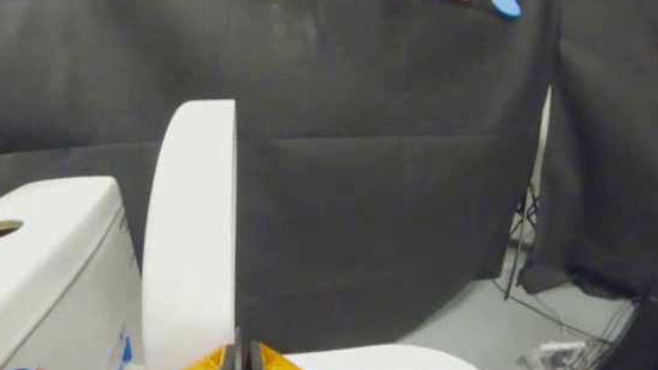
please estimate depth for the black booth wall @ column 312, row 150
Somewhere near 70.4 cm.
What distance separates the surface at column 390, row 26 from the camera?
Approximately 71.0 cm.
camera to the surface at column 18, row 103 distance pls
About 42.9 cm.
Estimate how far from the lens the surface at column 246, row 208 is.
It's roughly 67.5 cm from the lens.
